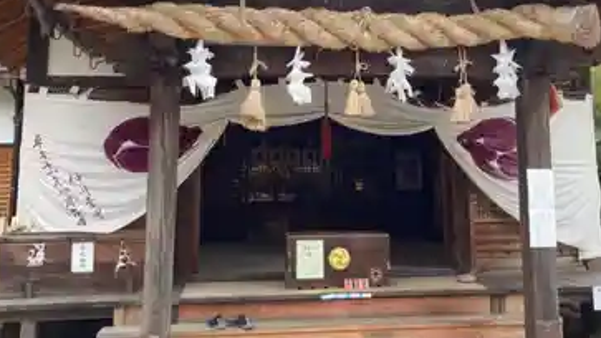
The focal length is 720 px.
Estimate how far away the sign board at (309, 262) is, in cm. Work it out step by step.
Endpoints: (309, 239), (309, 280)
Real span ≈ 37.6 cm
Span in pixels = 280 - 239 = 41 px
Distance = focal length × real span / span in pixels = 720 × 37.6 / 41 = 660.3 cm
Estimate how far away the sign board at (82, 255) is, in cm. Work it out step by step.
Endpoints: (82, 241), (82, 273)
Real span ≈ 30.7 cm
Span in pixels = 273 - 241 = 32 px
Distance = focal length × real span / span in pixels = 720 × 30.7 / 32 = 690.8 cm
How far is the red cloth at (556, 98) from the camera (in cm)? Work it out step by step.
Endpoints: (552, 84), (553, 116)
Real span ≈ 34.1 cm
Span in pixels = √((553 - 552)² + (116 - 84)²) = 32 px
Distance = focal length × real span / span in pixels = 720 × 34.1 / 32 = 767.2 cm
